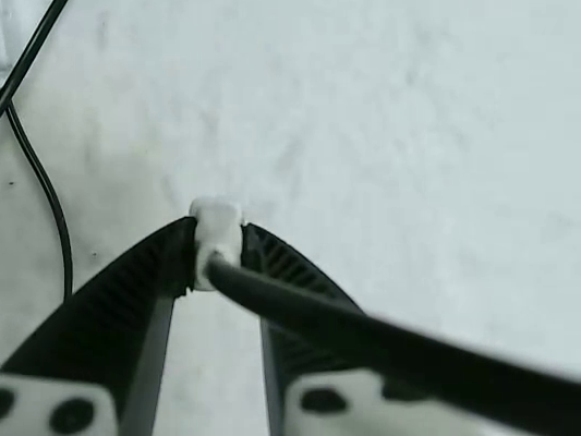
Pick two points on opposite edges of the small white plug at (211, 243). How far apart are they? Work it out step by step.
True size ≈ 1.2 cm
Endpoints: (195, 245), (242, 241)
Size in pixels = √((242 − 195)² + (245 − 241)²) = 47 px
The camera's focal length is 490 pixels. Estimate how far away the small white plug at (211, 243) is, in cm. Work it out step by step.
Distance = focal length × true size / size in pixels = 490 × 1.2 / 47 = 12.5 cm
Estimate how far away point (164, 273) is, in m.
0.114
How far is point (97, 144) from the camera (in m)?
0.222
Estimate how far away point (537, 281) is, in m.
0.194
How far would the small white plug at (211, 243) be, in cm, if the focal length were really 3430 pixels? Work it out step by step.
Distance = focal length × true size / size in pixels = 3430 × 1.2 / 47 = 87.6 cm
